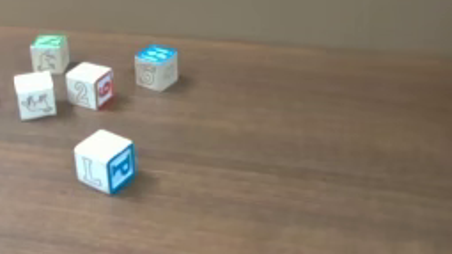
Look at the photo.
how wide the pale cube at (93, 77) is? 3.9 cm
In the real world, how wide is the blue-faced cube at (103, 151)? 4.5 cm
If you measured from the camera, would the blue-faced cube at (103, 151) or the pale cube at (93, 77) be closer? the blue-faced cube
